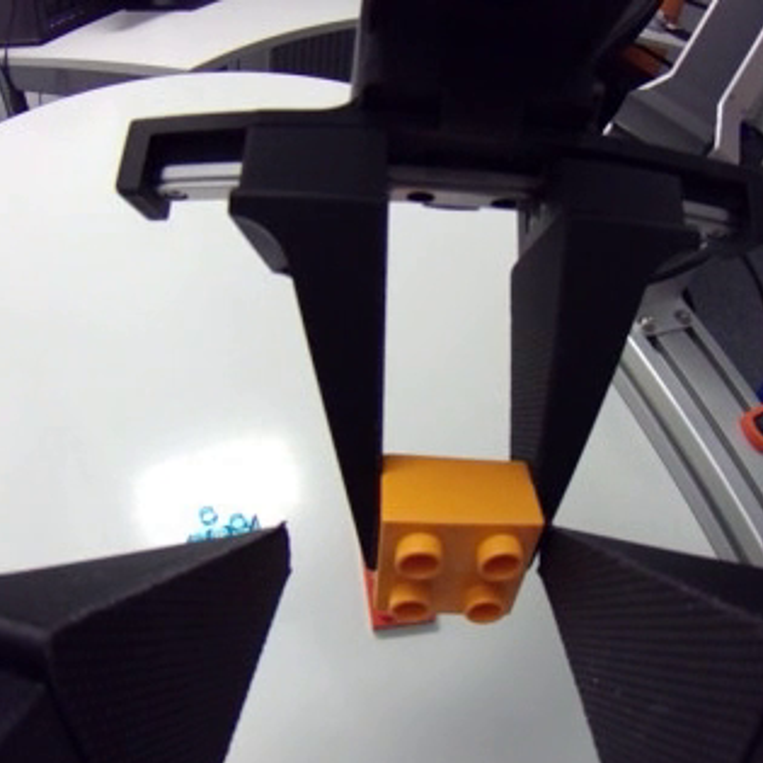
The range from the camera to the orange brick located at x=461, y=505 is 103 mm.
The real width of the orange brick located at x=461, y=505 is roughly 30 mm.
